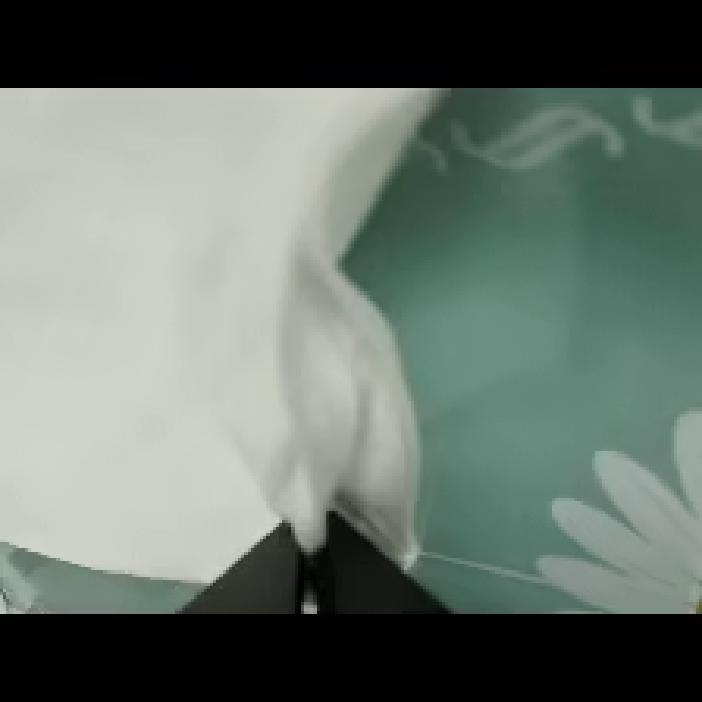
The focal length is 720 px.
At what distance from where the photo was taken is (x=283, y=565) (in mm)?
153

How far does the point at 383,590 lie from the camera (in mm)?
142

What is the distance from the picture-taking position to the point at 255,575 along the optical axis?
5.87 inches
